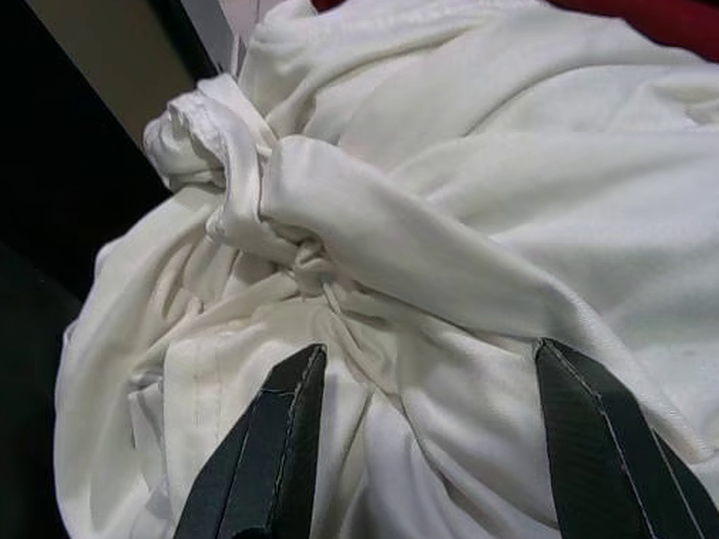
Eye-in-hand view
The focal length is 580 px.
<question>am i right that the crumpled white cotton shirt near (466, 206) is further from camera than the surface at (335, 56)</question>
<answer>Nope</answer>
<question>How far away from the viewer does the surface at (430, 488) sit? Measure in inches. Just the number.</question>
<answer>4.6</answer>
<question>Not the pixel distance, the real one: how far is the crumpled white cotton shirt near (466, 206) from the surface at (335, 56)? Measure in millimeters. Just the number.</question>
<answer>64</answer>
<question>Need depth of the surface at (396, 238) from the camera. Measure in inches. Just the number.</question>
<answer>4.9</answer>
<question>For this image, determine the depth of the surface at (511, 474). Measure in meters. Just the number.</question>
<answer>0.108</answer>
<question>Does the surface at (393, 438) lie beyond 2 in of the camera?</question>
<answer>Yep</answer>
